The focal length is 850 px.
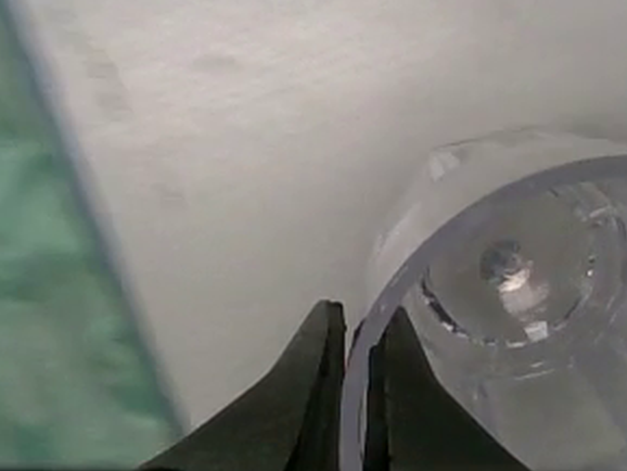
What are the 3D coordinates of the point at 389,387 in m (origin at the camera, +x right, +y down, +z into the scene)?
(0.009, 0.018, 0.102)

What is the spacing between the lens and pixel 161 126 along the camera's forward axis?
10.03 inches

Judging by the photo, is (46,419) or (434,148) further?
(46,419)

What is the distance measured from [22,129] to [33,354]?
0.07m

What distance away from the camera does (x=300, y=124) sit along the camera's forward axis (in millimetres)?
251

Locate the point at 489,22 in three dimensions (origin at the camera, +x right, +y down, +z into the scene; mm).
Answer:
(51, -61, 241)

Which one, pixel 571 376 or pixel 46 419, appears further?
pixel 46 419

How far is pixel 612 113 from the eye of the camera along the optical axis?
0.792 ft

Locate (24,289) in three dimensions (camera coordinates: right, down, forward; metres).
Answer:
(-0.086, 0.016, 0.264)

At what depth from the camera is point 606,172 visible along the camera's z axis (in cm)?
22.9

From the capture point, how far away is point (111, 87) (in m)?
0.25

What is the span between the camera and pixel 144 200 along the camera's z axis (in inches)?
10.18

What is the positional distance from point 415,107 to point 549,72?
0.04 m

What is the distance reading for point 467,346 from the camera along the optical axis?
24.5cm

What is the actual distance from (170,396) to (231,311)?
3.2 centimetres

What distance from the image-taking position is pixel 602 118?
0.24 m

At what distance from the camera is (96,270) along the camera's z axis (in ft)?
0.86

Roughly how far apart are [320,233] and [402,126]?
1.57 inches

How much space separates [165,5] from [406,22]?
70mm

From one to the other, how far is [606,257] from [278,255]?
0.10 meters
